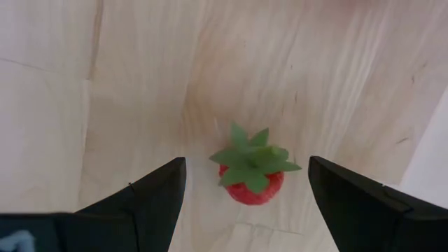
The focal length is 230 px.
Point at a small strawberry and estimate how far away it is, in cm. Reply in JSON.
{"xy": [253, 162], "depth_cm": 12.3}
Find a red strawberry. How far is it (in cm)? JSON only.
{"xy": [241, 194], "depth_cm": 11.7}
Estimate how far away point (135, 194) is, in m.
0.068
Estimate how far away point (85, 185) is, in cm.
12.8
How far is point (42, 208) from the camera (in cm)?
13.0
